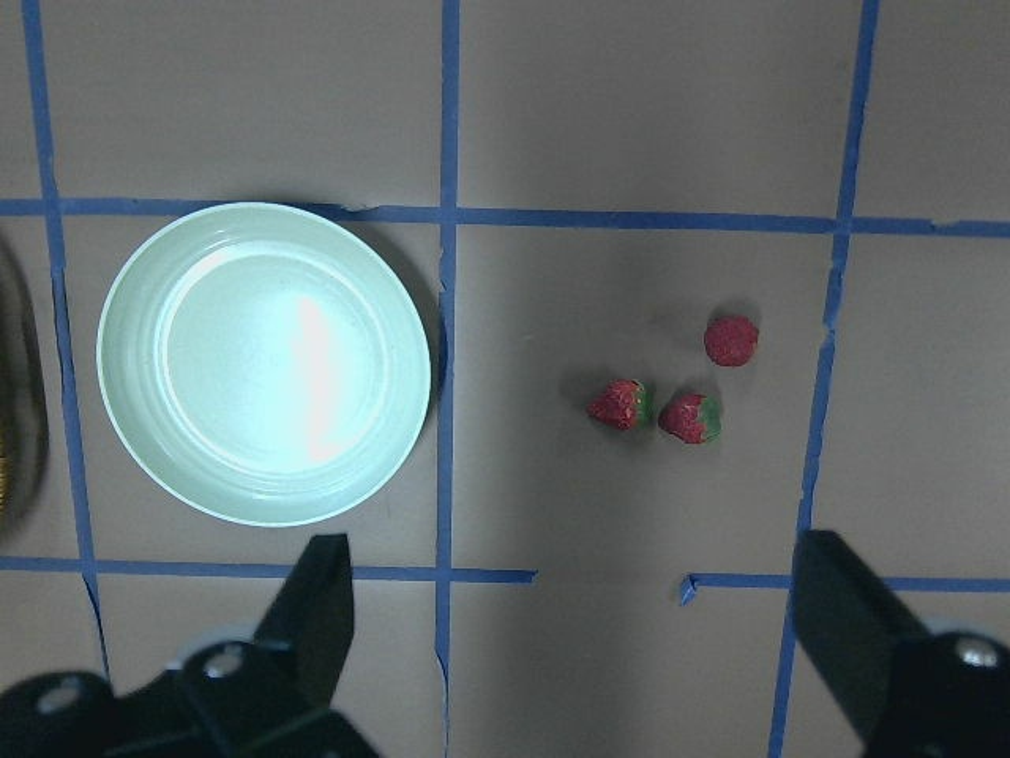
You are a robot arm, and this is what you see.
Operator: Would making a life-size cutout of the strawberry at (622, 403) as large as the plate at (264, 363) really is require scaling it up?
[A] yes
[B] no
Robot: A
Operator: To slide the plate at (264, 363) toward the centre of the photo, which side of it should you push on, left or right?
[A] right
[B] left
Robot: B
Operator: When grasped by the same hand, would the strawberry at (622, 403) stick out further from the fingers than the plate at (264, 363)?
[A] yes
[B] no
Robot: B
